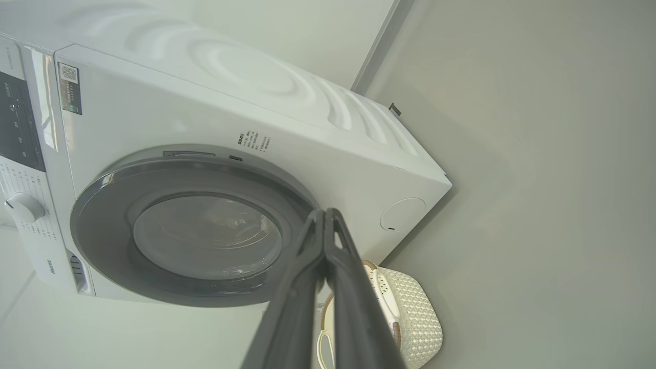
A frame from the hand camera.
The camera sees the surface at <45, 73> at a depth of 19.5 cm.
